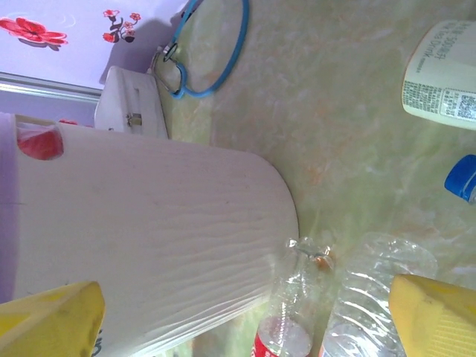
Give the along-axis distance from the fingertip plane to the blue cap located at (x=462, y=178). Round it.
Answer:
11 centimeters
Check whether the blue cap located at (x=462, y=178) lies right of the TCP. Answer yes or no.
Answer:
yes
